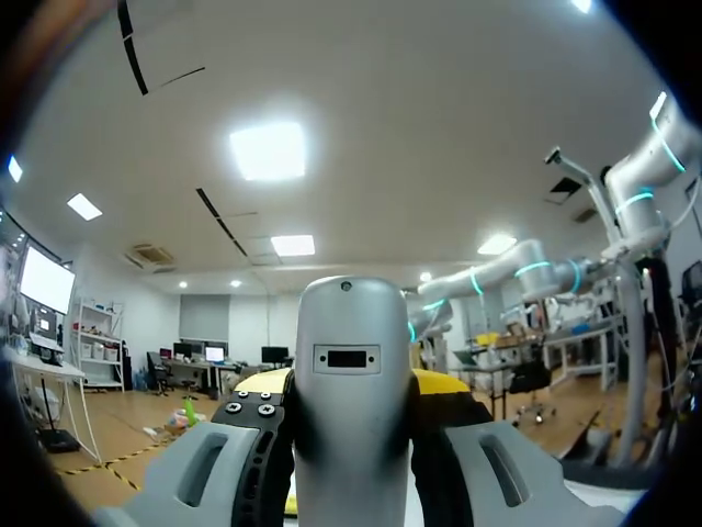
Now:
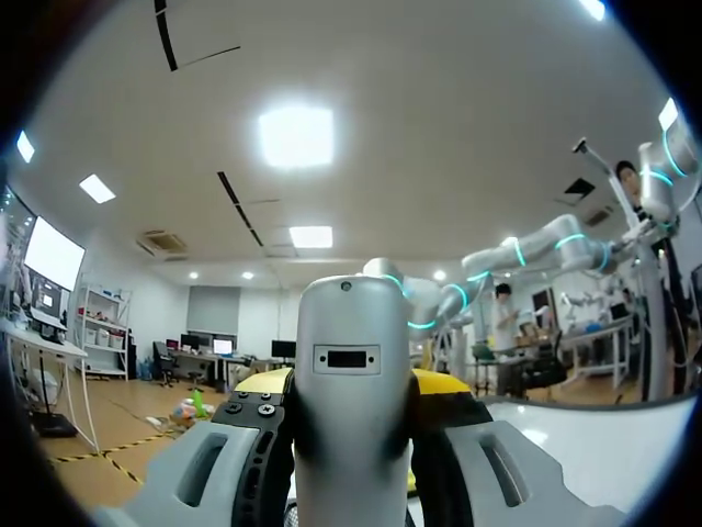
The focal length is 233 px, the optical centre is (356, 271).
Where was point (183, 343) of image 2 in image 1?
[176, 351]
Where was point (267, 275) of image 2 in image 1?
[253, 282]
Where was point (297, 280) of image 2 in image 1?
[283, 286]
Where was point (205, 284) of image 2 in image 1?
[195, 293]
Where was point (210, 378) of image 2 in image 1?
[203, 385]
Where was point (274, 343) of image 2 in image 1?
[264, 349]
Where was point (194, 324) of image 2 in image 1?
[186, 332]
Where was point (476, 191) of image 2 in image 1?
[457, 195]
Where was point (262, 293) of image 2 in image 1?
[251, 300]
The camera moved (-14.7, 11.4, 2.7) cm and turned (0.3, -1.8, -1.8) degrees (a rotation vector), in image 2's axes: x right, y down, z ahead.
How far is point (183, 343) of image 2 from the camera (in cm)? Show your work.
Same point in image 1: (176, 351)
Lens distortion: too large to triangulate
Depth by eye ≈ 418.2 cm
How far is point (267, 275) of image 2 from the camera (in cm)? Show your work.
Same point in image 1: (253, 282)
Lens distortion: too large to triangulate
Depth by eye ≈ 445.9 cm
